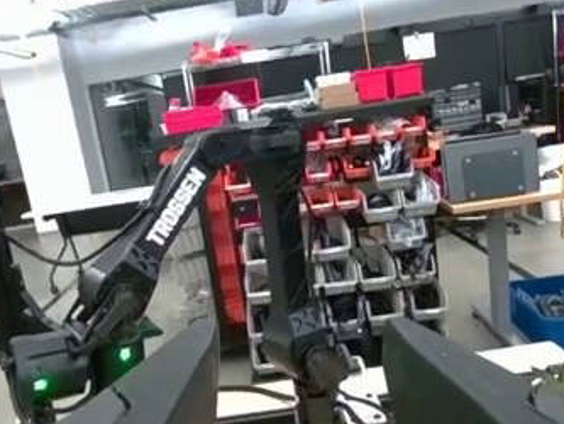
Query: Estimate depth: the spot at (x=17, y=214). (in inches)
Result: That's 197.5 in.
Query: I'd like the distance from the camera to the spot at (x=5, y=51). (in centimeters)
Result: Roughly 479.3 cm.
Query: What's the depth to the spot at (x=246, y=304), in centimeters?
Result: I'd say 243.3 cm.
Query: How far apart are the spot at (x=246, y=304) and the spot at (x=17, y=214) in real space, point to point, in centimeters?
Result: roughly 350.3 cm
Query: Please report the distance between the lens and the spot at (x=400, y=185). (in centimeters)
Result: Close to 222.2 cm.
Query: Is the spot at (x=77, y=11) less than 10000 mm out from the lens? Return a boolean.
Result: true
